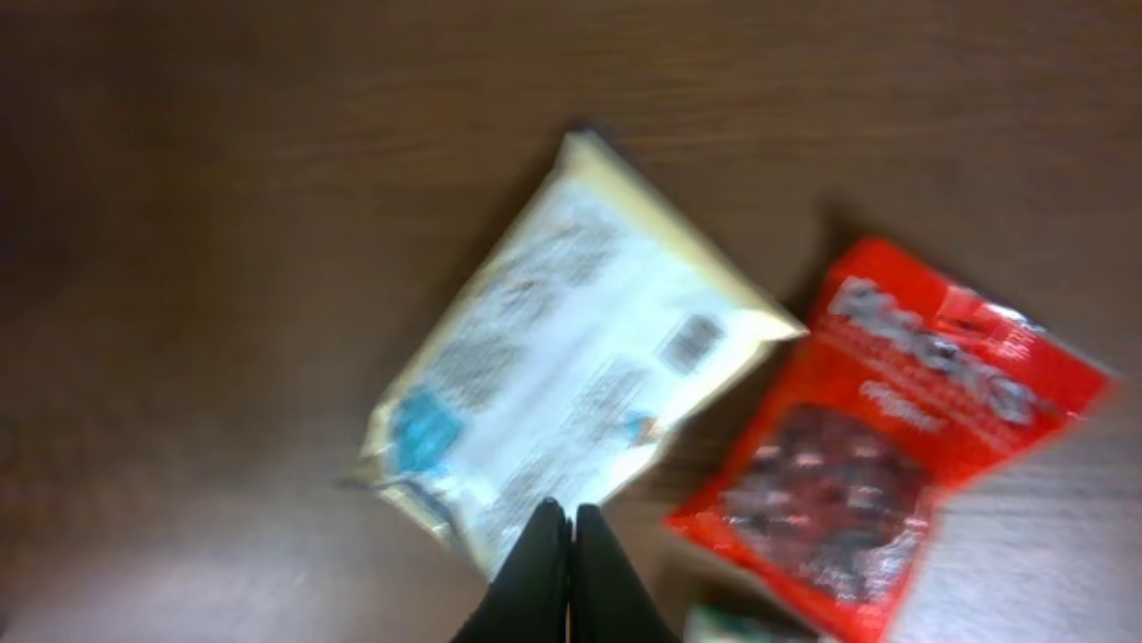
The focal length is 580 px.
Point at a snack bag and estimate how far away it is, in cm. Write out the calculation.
Pixel: (930, 384)
Edge pixels: (782, 599), (986, 302)
Size in pixels = sqrt((986 - 782)**2 + (599 - 302)**2) = 360 px
Real size ~ 15.6 cm
Distance from the camera = focal length * real size / size in pixels = 580 * 15.6 / 360 = 25.1 cm
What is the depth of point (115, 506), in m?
0.35
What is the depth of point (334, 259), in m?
0.31
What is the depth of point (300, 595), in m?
0.34
